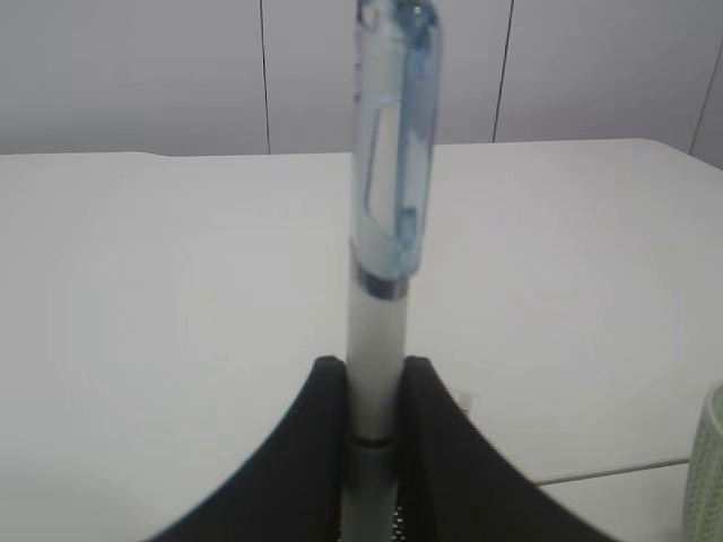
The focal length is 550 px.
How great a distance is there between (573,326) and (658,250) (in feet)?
0.607

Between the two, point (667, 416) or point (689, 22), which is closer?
point (667, 416)

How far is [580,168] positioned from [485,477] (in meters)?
0.759

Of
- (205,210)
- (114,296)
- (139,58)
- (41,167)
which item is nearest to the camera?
(114,296)

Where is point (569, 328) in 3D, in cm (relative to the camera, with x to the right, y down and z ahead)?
(16.0, 5.8, 43.1)

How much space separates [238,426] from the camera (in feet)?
1.088

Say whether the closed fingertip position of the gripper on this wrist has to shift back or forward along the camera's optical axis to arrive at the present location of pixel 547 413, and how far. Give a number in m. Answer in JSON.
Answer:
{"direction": "forward", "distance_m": 0.228}

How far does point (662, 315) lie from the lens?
451mm

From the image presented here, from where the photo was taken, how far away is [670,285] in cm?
49.3

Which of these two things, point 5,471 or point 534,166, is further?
point 534,166

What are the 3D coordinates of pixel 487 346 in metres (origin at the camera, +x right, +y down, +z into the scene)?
(0.091, 0.068, 0.407)

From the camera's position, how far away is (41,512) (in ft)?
0.910

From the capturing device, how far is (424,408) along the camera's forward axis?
9.4cm

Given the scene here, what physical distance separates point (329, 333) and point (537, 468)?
0.171 m

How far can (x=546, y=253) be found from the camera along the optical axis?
54.0 centimetres

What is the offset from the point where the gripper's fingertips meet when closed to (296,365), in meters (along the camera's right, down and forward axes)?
(-0.047, 0.046, 0.261)

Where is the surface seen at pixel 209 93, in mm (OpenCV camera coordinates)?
(-219, -230, 804)

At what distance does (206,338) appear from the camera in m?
0.407

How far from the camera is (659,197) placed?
681 millimetres

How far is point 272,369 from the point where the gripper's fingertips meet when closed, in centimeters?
26.9

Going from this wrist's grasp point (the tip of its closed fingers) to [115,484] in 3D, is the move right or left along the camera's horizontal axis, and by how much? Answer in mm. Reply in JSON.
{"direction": "left", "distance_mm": 131}

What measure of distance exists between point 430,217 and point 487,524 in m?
0.551

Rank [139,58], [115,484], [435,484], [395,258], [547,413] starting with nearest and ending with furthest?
[435,484]
[395,258]
[115,484]
[547,413]
[139,58]

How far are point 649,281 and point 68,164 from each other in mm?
686

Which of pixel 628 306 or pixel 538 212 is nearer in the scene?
pixel 628 306

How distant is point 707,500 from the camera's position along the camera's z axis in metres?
0.222

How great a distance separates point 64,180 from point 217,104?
24.0 cm
